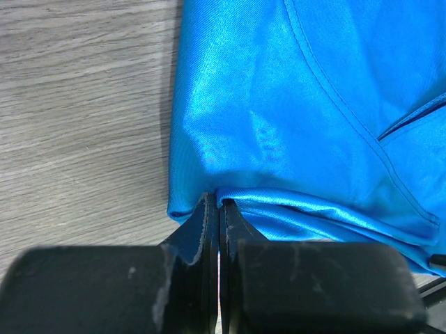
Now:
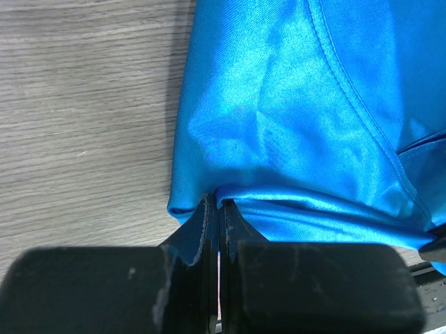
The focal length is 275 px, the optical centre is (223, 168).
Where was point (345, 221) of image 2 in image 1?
hidden
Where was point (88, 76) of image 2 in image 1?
[40, 198]
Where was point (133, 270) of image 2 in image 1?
on the gripper
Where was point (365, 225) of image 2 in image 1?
hidden
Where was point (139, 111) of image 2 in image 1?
[91, 219]
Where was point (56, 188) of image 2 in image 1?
hidden
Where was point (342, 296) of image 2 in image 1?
on the gripper
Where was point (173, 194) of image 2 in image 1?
moved
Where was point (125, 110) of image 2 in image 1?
[77, 220]
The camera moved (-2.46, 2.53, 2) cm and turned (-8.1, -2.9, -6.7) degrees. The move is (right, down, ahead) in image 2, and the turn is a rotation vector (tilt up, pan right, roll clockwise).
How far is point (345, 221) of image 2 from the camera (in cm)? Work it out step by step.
Match in image 1: hidden, so can't triangulate
Depth ≈ 19.1 cm
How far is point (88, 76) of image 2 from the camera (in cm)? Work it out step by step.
Match in image 1: (40, 198)
Lens distortion: small
Without the rotation = (40, 198) rotated by (8.1, 2.9, 6.7) degrees = (60, 139)
Parallax in y = 139 - 76 = 63 px
Pixels from centre = 139 - 168 = -29 px
Depth = (focal length × move down - pixels from centre × move ahead) / parallax = (275 × 2.53 - (-29) × 2) / 63 = (695.75 - (-58)) / 63 = 753.75 / 63 = 12.0 cm
